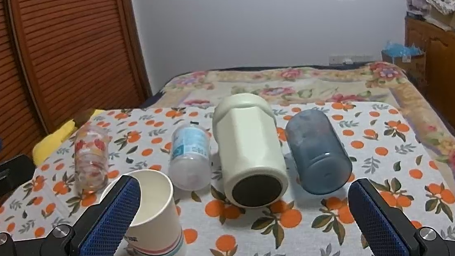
Relative to the camera, the white paper cup sits at a depth of 17.8 cm.
Checking the blue tumbler against the floral cover at x=379, y=81, the one with less depth is the blue tumbler.
Edge to edge, the blue tumbler spans 5.8 cm.
